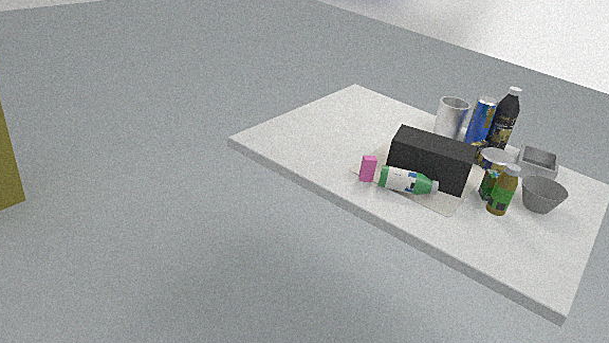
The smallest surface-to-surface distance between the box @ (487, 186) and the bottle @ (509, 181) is 1.0 cm.
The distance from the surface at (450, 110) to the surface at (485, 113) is 8.9 cm.
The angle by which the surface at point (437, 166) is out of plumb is 0°.
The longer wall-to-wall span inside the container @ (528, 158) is 9.6 cm.
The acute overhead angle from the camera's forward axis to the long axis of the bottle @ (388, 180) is 80°.
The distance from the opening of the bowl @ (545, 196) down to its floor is 4.9 cm.
